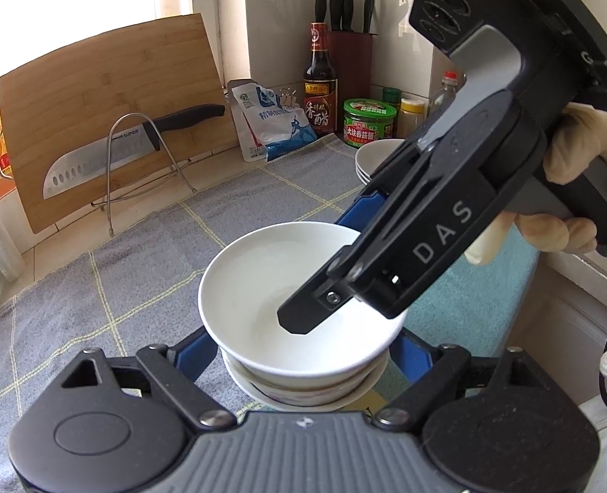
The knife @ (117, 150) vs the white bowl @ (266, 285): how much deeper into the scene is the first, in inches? Looks like 6.5 in.
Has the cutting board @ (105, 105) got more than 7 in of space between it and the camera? yep
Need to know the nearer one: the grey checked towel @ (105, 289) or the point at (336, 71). Going with the grey checked towel @ (105, 289).
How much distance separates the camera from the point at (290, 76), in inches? 23.0 in from the camera.
